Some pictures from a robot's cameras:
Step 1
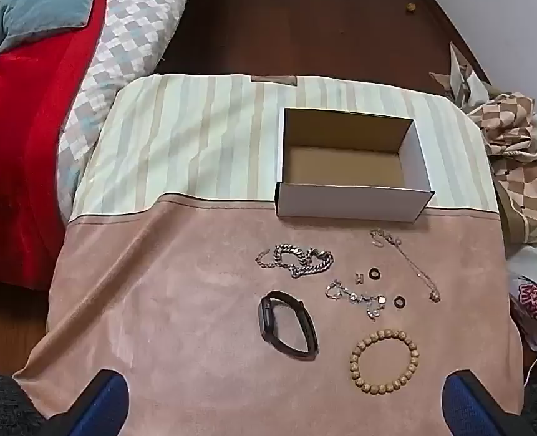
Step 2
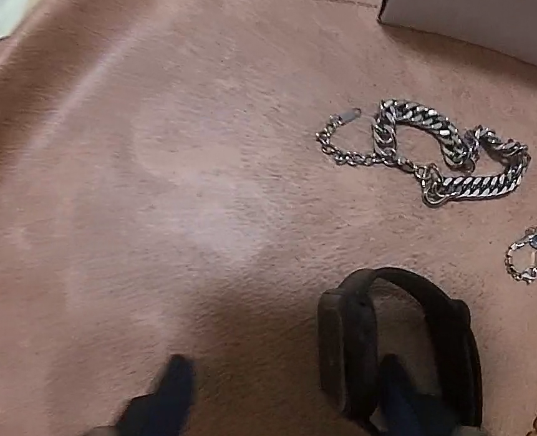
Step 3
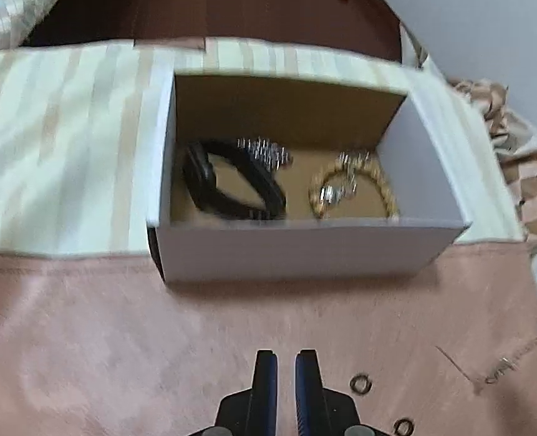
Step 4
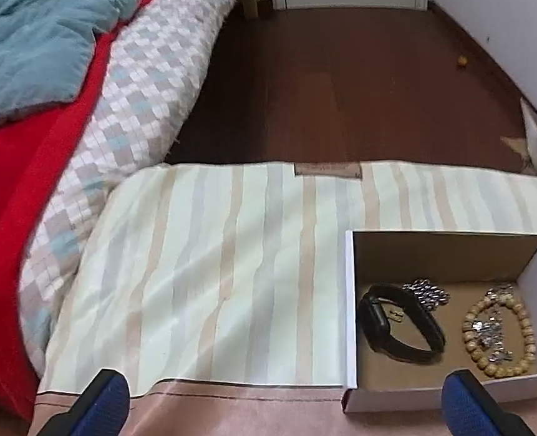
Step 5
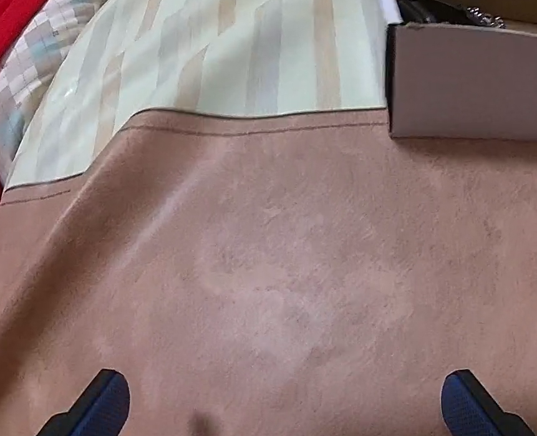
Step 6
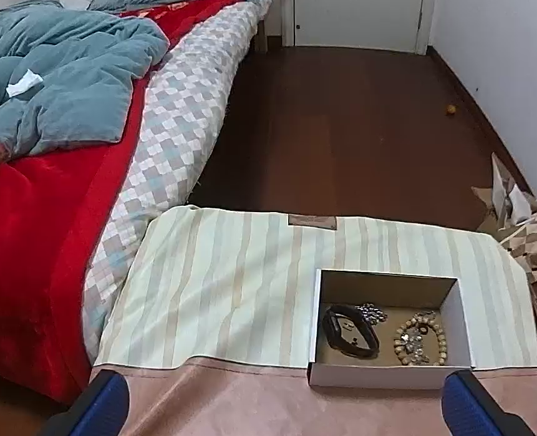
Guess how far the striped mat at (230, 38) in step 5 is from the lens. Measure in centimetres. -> It's roughly 22.5 centimetres from the lens.
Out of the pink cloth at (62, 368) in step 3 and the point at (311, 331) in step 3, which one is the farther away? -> The point at (311, 331) in step 3 lies farther out.
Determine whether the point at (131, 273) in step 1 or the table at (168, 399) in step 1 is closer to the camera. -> The nearer one is the table at (168, 399) in step 1.
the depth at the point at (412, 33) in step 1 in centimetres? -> The point at (412, 33) in step 1 sits about 151.9 centimetres away.
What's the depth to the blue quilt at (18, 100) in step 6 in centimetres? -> 72.8 centimetres or so.
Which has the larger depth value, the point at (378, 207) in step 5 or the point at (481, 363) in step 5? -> The point at (378, 207) in step 5 is the farther one.
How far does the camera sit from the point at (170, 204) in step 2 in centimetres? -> Maybe 13.5 centimetres.
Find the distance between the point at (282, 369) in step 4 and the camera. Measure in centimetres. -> I'd estimate 28.6 centimetres.
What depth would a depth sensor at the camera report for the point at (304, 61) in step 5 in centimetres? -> 22.0 centimetres or so.
